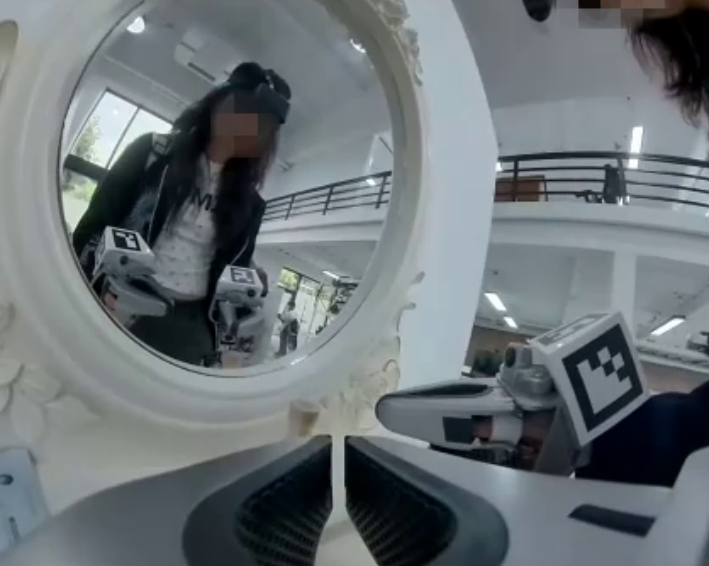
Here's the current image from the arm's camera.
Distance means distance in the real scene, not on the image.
Euclidean the point at [139, 395]–the point at [402, 253]	0.389 m
depth at the point at [552, 266]	2.721 m
farther-by the point at [402, 253] vs the point at [289, 388]	0.147 m
closest to lens, the point at [299, 449] or the point at [519, 246]	the point at [299, 449]
